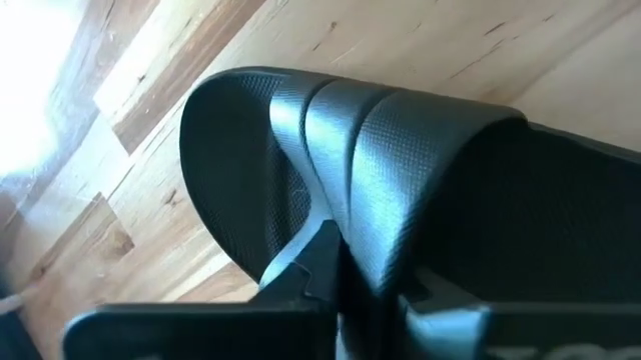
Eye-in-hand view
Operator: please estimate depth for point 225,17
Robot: 143 mm
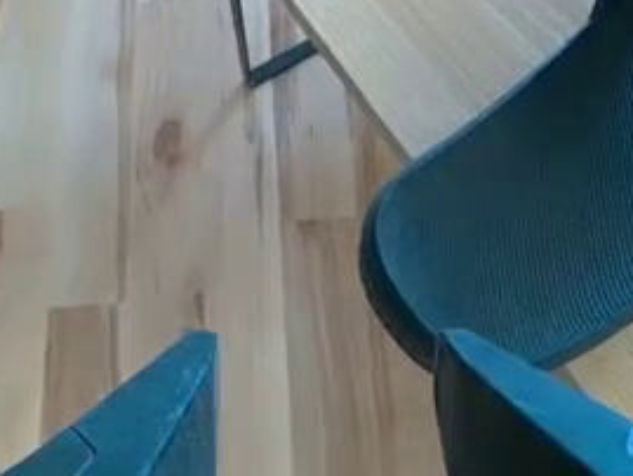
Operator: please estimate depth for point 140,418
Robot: 74 mm
